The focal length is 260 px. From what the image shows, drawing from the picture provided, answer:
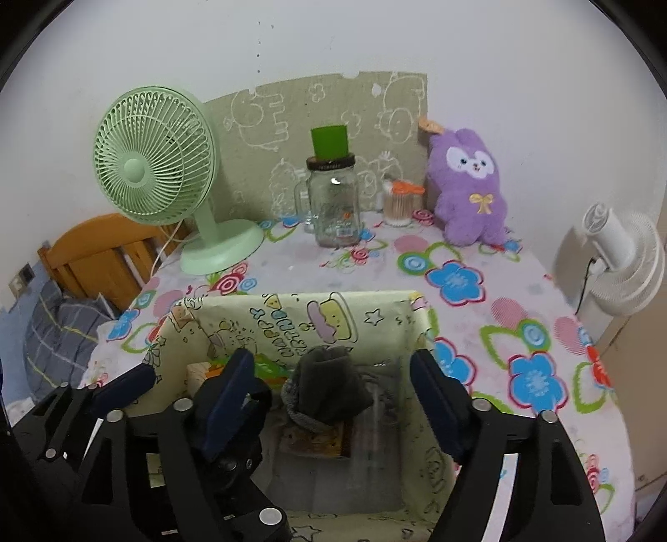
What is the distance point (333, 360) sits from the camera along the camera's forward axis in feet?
0.464

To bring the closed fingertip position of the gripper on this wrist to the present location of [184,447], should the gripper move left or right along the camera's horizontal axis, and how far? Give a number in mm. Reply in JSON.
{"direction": "left", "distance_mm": 42}

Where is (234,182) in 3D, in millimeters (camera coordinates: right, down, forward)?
(-206, -218, 486)

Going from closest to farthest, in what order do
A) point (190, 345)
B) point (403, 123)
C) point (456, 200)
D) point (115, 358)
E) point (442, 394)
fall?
point (442, 394)
point (190, 345)
point (115, 358)
point (456, 200)
point (403, 123)

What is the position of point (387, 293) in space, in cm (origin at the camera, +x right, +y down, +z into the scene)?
(3.8, 0.5, 17.2)

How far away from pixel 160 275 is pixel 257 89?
1.317 ft

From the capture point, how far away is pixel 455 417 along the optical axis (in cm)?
6.8

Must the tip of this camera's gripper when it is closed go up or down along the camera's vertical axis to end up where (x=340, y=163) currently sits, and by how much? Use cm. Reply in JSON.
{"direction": "up", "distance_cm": 20.4}

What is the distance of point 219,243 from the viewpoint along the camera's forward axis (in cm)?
42.9

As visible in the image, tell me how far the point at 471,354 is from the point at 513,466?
0.414ft

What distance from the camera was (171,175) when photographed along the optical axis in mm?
259

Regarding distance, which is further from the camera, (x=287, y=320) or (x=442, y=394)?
(x=287, y=320)

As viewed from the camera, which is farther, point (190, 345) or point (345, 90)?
point (345, 90)

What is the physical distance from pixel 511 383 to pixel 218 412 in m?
0.252

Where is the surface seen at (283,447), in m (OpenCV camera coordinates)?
(-0.036, 0.122, 0.163)

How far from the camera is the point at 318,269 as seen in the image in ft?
1.224

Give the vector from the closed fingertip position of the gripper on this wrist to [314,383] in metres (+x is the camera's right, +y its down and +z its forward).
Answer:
(-0.011, 0.019, 0.009)

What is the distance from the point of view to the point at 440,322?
0.269m

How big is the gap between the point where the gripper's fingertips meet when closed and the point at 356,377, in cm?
3.0

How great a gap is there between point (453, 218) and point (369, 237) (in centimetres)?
14.5

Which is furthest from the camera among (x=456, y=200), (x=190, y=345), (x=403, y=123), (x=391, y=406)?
(x=403, y=123)

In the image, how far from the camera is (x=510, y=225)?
1.634ft

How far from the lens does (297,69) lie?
33.5 cm

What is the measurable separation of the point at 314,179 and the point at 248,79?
0.870ft

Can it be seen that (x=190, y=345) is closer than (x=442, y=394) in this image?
No

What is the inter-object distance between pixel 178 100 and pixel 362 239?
35.1cm

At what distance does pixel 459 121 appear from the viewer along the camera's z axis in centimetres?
37.4
